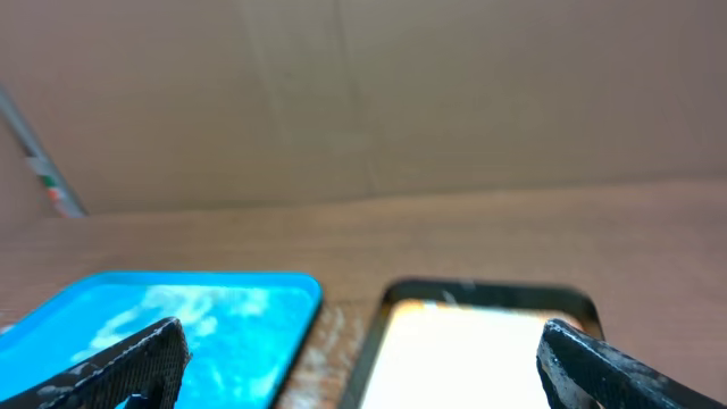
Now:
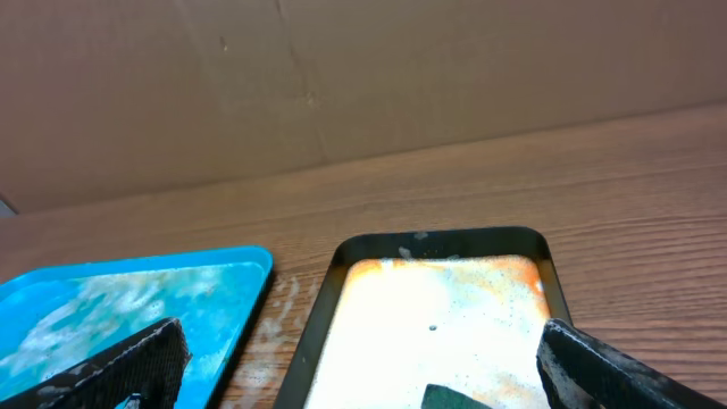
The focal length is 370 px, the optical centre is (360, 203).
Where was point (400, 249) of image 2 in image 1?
[444, 293]
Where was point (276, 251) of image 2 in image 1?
[323, 281]
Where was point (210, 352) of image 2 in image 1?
[259, 375]
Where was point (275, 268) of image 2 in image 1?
[322, 298]
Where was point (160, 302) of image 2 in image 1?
[213, 319]
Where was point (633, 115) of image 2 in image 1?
[690, 174]
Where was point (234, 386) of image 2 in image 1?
out of view
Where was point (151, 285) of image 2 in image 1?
[205, 301]
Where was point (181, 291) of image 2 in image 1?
[232, 310]
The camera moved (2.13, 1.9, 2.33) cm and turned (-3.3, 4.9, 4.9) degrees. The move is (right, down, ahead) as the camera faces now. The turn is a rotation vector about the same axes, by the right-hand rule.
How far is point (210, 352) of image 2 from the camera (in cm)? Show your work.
In image 1: (259, 375)
Lens distortion: small
Corrected for the turn = (259, 375) rotated by (3.3, -4.9, -4.9) degrees = (242, 363)
Disparity in x = 242 - 210 = 32 px
Pixels from centre = 242 - 360 = -118 px
Depth = (focal length · move right - pixels from centre · move ahead) / disparity = (370 · 2.13 - (-118) · 2.33) / 32 = (788.1 - (-274.94)) / 32 = 1063.04 / 32 = 33.2 cm
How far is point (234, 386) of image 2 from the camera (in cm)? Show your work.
In image 1: out of view, so can't triangulate
Depth by eye ≈ 30.1 cm
